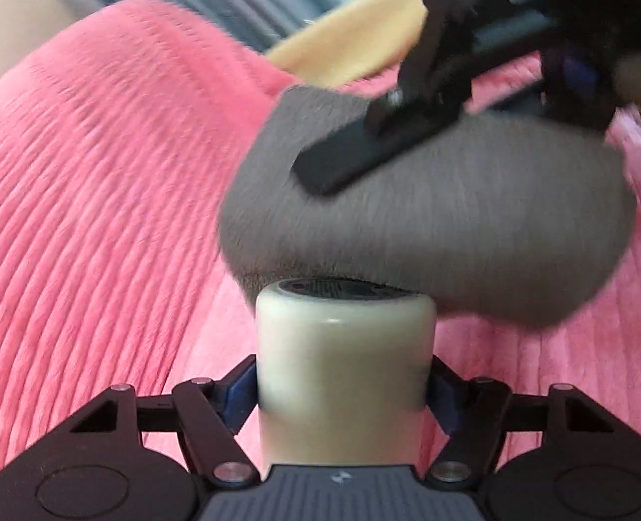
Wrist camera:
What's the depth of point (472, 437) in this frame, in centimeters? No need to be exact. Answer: 7 centimeters
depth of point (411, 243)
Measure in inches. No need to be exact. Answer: 5 inches
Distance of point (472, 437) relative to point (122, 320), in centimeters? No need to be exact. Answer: 42 centimeters
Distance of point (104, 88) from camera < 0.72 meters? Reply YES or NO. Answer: YES
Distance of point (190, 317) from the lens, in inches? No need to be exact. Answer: 18 inches
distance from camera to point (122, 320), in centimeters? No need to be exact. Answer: 39 centimeters
